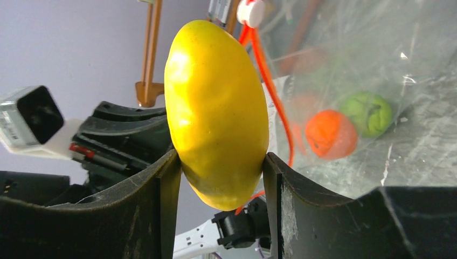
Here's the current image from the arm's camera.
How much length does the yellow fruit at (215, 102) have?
0.106 m
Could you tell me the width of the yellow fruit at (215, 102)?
0.048 m
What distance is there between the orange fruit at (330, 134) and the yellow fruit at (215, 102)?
0.257 m
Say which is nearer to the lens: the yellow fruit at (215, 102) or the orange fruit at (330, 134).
The yellow fruit
